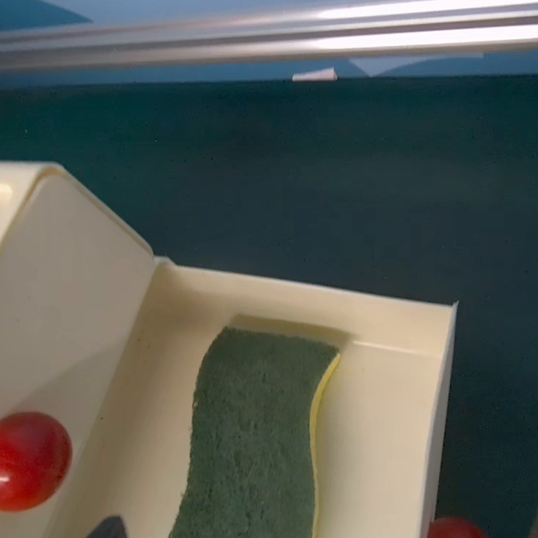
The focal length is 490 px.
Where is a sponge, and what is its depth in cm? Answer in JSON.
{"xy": [247, 515], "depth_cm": 23.9}
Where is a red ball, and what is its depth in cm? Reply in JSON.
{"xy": [19, 464], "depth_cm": 16.4}
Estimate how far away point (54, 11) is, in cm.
55.4
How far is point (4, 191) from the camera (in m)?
0.188
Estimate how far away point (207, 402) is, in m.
0.264
